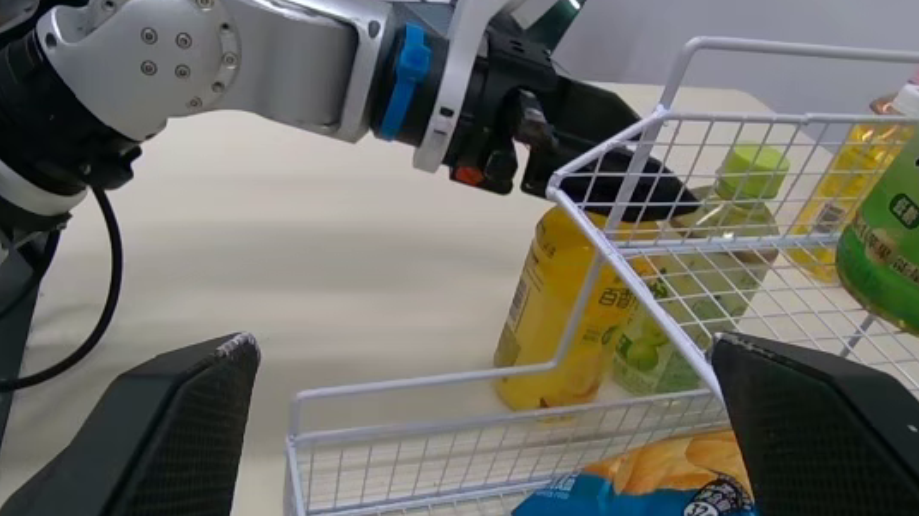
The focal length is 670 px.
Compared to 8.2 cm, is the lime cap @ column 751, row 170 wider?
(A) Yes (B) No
B
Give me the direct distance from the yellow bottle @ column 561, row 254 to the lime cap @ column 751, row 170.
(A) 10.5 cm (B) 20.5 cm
A
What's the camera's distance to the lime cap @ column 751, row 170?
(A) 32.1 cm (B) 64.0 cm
A
